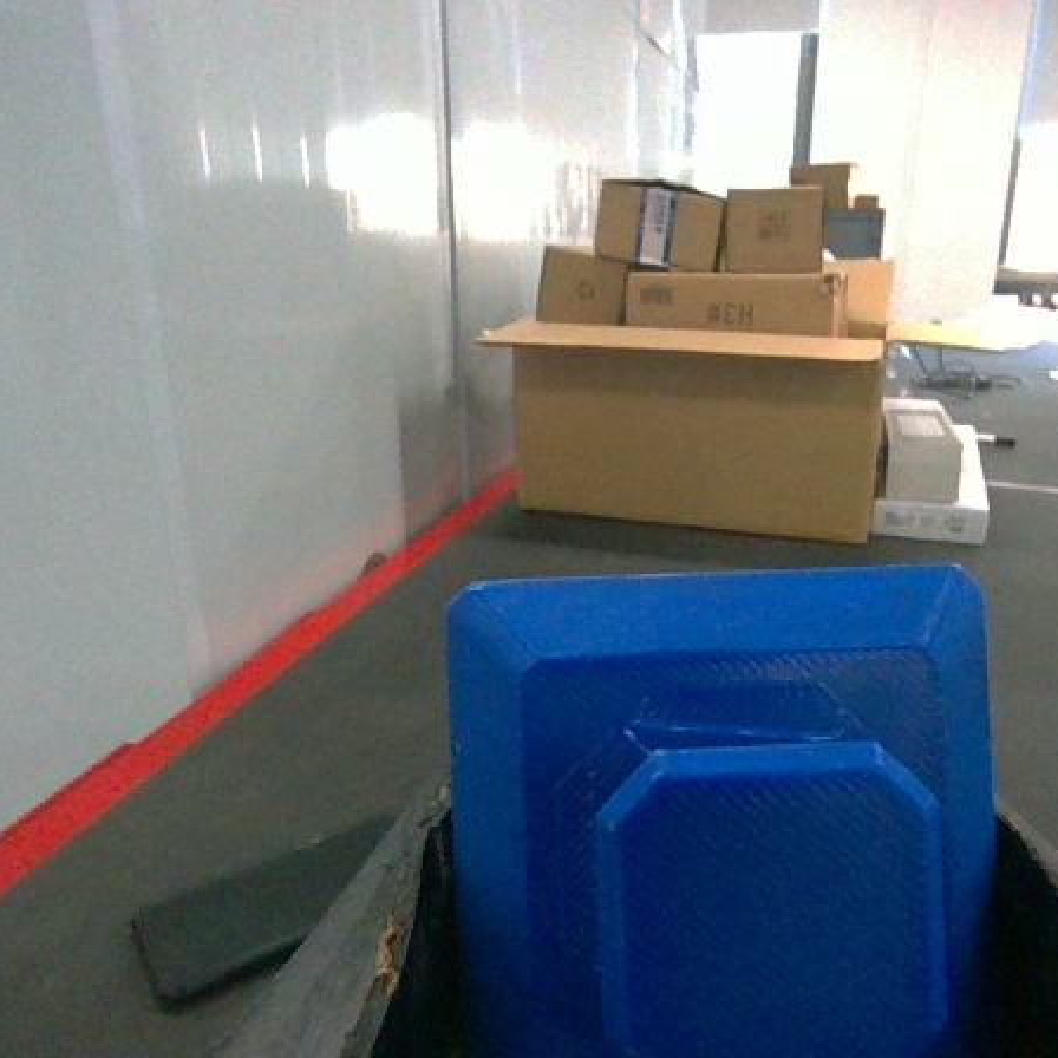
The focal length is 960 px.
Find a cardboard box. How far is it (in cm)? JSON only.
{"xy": [652, 223], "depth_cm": 120.1}
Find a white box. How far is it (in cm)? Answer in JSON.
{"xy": [962, 520], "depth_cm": 121.0}
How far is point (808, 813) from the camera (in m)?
0.070
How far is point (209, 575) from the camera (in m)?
0.833
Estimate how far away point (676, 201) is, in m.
1.188
